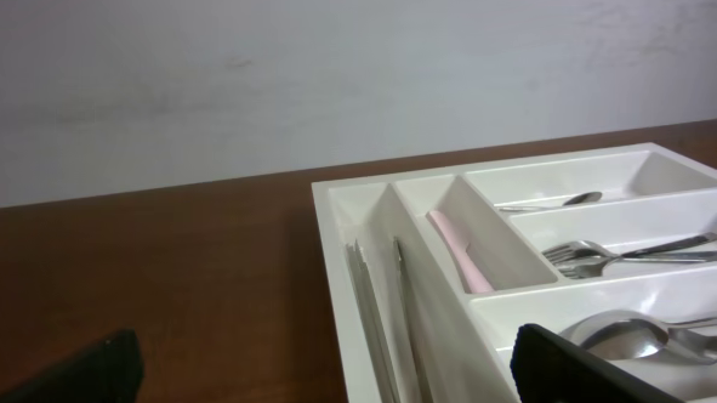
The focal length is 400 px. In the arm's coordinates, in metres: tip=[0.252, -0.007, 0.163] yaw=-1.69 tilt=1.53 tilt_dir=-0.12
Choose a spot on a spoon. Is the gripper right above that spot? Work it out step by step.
Spoon: at (621, 334)
Where the gripper would land: below the picture
Error right in the picture ≈ 0.201 m
Error up in the picture ≈ 0.136 m
Picture right, in the arm's axes = (cos(yaw), sin(yaw)) = (cos(-1.69), sin(-1.69)) = (-0.119, -0.993)
Picture up, in the arm's axes = (-sin(yaw), cos(yaw)) = (0.993, -0.119)
Move = error right × picture right + error up × picture up = 0.201 × (-0.119, -0.993) + 0.136 × (0.993, -0.119) = (0.111, -0.216) m
New position = tip + move = (0.252, -0.007) + (0.111, -0.216) = (0.363, -0.223) m
Length of the move = √(0.111² + (-0.216)²) = 0.243 m
Lined up (within 0.02 m)? 0.243 ≥ 0.02, so no
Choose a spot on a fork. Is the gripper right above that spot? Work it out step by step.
Fork: at (578, 249)
Where the gripper would land: below the picture
Error right in the picture ≈ 0.232 m
Error up in the picture ≈ 0.248 m
Picture right, in the arm's axes = (cos(yaw), sin(yaw)) = (cos(-1.69), sin(-1.69)) = (-0.119, -0.993)
Picture up, in the arm's axes = (-sin(yaw), cos(yaw)) = (0.993, -0.119)
Move = error right × picture right + error up × picture up = 0.232 × (-0.119, -0.993) + 0.248 × (0.993, -0.119) = (0.219, -0.260) m
New position = tip + move = (0.252, -0.007) + (0.219, -0.260) = (0.471, -0.267) m
Length of the move = √(0.219² + (-0.260)²) = 0.340 m
Lined up (within 0.02 m)? 0.340 ≥ 0.02, so no
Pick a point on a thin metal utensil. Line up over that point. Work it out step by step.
Thin metal utensil: at (405, 285)
Where the gripper would land: below the picture
Error right in the picture ≈ 0.059 m
Error up in the picture ≈ 0.220 m
Picture right, in the arm's axes = (cos(yaw), sin(yaw)) = (cos(-1.69), sin(-1.69)) = (-0.119, -0.993)
Picture up, in the arm's axes = (-sin(yaw), cos(yaw)) = (0.993, -0.119)
Move = error right × picture right + error up × picture up = 0.059 × (-0.119, -0.993) + 0.220 × (0.993, -0.119) = (0.211, -0.085) m
New position = tip + move = (0.252, -0.007) + (0.211, -0.085) = (0.463, -0.092) m
Length of the move = √(0.211² + (-0.085)²) = 0.227 m
Lined up before the move (within 0.02 m)? 0.227 ≥ 0.02, so no
